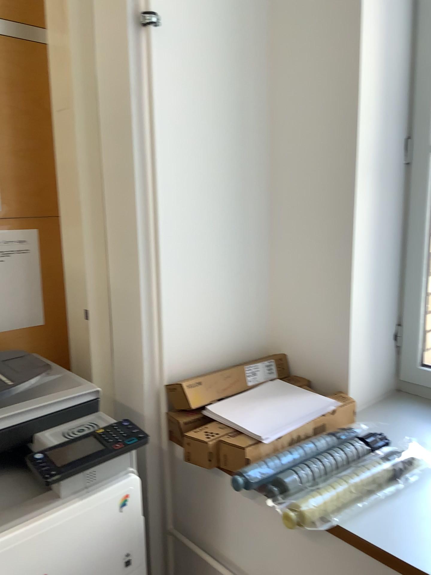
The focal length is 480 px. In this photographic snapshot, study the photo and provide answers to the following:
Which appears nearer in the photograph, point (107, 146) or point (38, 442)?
point (38, 442)

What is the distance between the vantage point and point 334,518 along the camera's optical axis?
986 millimetres

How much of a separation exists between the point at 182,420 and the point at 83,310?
432 millimetres

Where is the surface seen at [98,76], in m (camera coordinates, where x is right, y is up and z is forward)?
(-0.31, 0.54, 1.26)

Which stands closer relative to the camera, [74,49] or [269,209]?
[74,49]

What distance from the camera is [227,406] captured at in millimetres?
1300

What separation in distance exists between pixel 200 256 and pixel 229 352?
1.11 feet

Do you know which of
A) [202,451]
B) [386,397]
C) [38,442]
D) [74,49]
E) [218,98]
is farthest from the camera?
[386,397]

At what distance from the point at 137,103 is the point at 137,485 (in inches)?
35.0

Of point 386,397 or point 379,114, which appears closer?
point 379,114

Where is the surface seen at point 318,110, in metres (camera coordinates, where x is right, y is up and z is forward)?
(0.31, 0.50, 1.40)

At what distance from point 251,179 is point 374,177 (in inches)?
14.4

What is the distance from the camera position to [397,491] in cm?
106

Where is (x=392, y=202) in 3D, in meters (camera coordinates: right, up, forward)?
(0.55, 0.24, 1.46)

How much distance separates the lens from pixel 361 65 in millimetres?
1300

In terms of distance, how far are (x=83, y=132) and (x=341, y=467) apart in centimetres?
107

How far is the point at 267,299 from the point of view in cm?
162

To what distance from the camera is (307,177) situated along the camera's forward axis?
1462 millimetres

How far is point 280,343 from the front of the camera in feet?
5.31

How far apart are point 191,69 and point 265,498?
1087mm

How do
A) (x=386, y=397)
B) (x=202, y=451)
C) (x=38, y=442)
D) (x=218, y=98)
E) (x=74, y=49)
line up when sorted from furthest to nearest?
(x=386, y=397)
(x=218, y=98)
(x=74, y=49)
(x=202, y=451)
(x=38, y=442)

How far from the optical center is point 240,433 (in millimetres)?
1172

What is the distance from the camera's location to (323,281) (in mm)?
1474
